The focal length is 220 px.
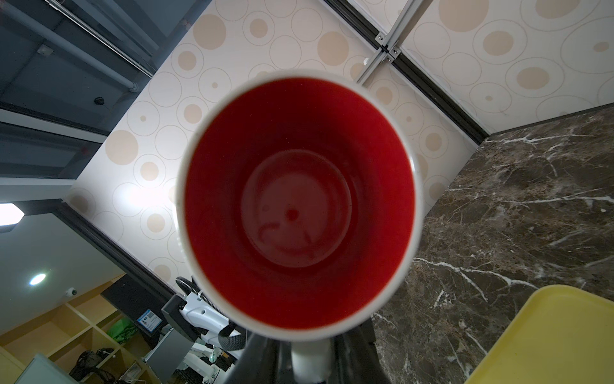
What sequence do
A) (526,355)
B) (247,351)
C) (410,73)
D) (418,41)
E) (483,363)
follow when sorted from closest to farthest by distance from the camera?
(247,351) < (526,355) < (483,363) < (418,41) < (410,73)

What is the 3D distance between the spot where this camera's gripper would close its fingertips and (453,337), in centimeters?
42.1

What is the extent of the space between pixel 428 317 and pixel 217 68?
85.6 cm

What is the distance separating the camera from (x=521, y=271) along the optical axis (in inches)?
13.77

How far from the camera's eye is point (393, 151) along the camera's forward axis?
0.081 meters

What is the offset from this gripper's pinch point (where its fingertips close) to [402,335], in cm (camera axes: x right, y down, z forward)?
(20.6, 24.3, 36.7)

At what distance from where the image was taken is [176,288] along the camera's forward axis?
2.322ft

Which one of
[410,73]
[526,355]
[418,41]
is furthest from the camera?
[410,73]

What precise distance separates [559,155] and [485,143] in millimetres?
244

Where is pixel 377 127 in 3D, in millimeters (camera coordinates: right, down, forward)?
(27, -23, 83)

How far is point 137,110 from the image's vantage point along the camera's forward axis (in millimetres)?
687

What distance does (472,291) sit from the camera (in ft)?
1.298

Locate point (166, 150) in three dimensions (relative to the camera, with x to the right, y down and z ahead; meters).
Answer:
(-0.456, -0.120, 0.694)

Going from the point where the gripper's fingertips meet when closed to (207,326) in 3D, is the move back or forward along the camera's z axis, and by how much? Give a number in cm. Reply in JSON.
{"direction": "forward", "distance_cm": 23.2}

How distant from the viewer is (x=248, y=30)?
69.8 centimetres

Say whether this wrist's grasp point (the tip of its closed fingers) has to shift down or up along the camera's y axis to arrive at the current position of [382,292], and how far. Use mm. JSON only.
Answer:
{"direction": "up", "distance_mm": 22}

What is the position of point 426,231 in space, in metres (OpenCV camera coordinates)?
(0.346, 0.114, 0.621)

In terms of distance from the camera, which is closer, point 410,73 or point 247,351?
point 247,351

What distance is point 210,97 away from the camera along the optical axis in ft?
2.288

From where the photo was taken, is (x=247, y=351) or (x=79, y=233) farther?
(x=79, y=233)

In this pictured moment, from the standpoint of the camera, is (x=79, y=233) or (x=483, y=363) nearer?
(x=483, y=363)

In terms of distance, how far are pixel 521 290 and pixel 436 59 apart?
58.8 cm

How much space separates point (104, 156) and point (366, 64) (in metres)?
0.888

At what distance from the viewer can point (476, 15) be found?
0.479m

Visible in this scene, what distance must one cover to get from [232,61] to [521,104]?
83.3 cm

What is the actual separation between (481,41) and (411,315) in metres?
0.624

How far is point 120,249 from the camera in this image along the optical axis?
0.687m
